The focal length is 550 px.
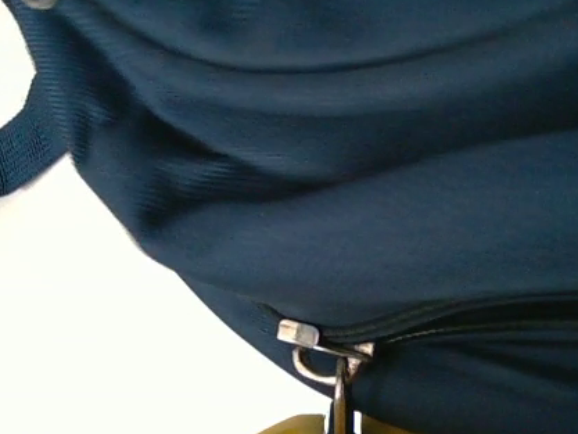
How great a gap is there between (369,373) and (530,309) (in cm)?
3.2

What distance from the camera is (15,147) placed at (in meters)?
0.189

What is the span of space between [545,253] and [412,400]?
3.5 centimetres

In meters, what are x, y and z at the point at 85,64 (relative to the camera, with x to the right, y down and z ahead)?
(-0.056, -0.042, 0.159)

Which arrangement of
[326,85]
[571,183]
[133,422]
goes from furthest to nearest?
[133,422] → [326,85] → [571,183]

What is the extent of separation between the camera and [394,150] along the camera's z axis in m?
0.110

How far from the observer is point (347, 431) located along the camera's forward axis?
0.265 ft

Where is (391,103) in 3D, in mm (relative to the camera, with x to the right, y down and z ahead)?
(21, -23, 110)

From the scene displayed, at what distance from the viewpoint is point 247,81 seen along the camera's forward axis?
0.132 m

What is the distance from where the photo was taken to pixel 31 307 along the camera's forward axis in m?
0.184

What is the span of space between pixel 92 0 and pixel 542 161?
135 millimetres

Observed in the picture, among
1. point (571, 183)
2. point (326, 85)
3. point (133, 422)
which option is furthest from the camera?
point (133, 422)

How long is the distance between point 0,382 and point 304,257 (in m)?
0.143

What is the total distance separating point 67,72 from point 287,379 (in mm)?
103

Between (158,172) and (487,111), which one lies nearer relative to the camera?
(487,111)

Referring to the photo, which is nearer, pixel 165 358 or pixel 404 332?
pixel 404 332

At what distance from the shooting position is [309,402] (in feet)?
0.419

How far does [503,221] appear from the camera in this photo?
8.7cm

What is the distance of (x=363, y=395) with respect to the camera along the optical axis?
0.098m

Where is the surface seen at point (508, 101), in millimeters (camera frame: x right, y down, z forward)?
(41, -21, 99)

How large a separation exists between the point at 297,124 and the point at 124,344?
8.5 cm

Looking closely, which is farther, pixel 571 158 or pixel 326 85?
pixel 326 85

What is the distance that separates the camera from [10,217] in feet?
0.632
